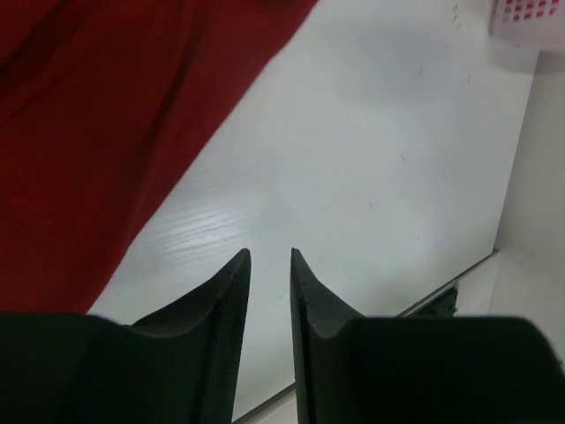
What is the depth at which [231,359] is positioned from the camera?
10.3 centimetres

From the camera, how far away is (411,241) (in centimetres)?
48.1

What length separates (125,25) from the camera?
19.2 cm

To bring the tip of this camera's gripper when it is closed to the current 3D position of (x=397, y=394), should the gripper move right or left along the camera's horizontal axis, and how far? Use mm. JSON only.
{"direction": "right", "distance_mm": 16}

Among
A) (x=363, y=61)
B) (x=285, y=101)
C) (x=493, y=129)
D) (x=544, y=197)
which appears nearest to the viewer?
(x=285, y=101)

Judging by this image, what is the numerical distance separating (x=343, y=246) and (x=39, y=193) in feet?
0.937

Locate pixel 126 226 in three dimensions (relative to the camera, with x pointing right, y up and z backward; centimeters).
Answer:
(-10.1, -0.7, -22.5)

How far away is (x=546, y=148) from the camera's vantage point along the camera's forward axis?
24.47 inches

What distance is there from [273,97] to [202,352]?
238 mm

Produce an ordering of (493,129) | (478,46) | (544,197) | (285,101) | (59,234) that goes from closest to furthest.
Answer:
(59,234)
(285,101)
(478,46)
(493,129)
(544,197)

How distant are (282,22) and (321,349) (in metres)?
0.265

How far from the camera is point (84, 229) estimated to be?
0.209 m

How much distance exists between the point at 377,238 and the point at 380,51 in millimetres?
209

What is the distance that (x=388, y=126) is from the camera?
376mm

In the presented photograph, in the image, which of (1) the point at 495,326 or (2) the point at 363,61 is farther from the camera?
(2) the point at 363,61

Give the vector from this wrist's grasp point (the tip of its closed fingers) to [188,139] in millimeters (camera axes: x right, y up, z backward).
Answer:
(-58, 69, -88)

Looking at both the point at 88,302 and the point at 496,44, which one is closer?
the point at 88,302

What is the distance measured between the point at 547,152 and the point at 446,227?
10.84 inches

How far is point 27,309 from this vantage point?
201 mm

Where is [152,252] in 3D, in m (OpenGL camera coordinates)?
(-0.093, -0.026, -0.246)

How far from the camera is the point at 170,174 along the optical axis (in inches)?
9.31

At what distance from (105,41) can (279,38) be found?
0.403ft

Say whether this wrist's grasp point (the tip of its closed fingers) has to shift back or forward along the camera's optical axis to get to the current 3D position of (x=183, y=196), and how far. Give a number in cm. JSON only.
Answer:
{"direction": "forward", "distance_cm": 9.9}

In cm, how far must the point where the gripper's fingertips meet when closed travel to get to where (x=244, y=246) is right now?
15.0

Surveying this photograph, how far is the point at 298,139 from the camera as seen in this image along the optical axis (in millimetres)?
301

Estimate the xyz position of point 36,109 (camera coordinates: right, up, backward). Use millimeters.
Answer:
(-129, 56, -180)

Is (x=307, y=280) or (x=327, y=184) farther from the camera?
(x=327, y=184)
